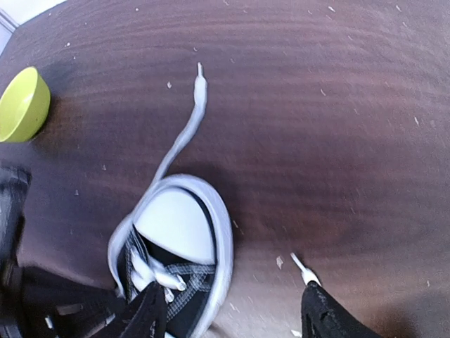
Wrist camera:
**Question:** how far to strafe and how far to raise or lower to aim at the lime green bowl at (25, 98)
Tell me briefly.
**Answer:** Slide 32.0cm to the left and 7.8cm up.

**Question:** Is the shoe within 3cm of the gripper's line of approach?
**Answer:** no

**Question:** what's the forward distance to the shoe from the fingertips along the tool axis
Tell me briefly.
**Answer:** Close to 6.6cm.

**Question:** how far away is the lime green bowl from the camera in this shot
Tell me briefly.
**Answer:** Roughly 26.8cm.

